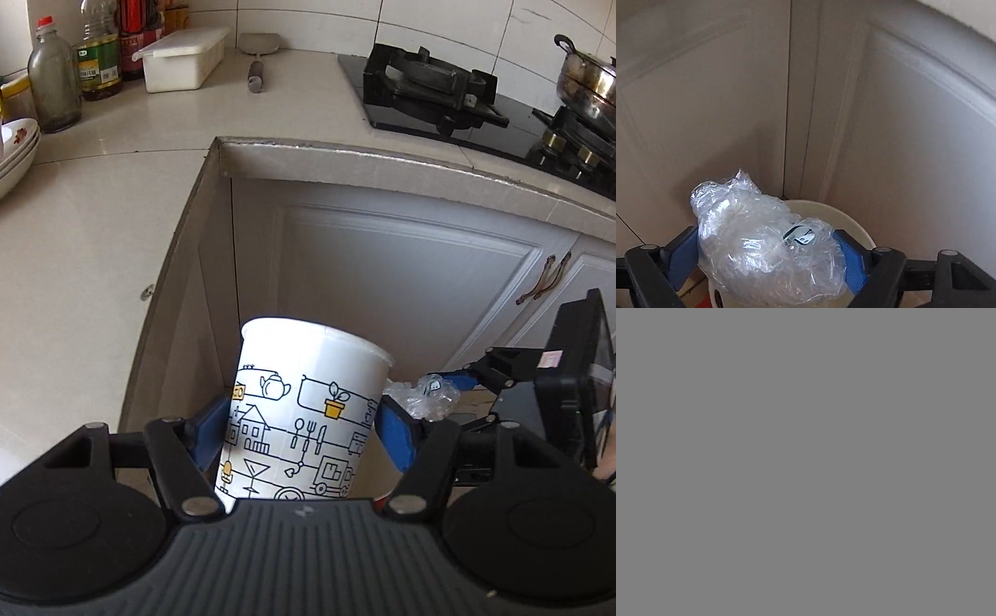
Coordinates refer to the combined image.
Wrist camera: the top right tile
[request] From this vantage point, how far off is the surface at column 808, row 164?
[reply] 71.4 cm
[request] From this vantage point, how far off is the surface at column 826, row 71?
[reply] 49.4 cm
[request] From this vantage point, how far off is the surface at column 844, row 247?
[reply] 12.1 cm
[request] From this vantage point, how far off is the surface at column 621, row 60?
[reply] 28.2 cm
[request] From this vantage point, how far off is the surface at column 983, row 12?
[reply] 22.1 cm
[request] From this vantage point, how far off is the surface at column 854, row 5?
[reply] 37.0 cm
